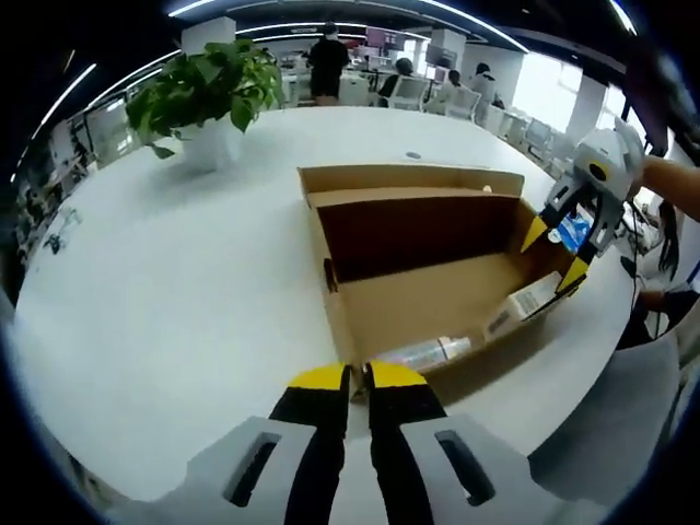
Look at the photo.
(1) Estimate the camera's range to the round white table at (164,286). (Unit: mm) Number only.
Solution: 223
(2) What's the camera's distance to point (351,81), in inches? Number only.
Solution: 89.4
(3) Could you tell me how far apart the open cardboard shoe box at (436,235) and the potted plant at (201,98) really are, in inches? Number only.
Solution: 17.8
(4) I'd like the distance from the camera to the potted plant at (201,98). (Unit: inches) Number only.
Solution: 10.2
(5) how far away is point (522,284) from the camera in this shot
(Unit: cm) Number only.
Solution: 27.3
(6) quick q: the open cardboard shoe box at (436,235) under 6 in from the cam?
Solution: No.
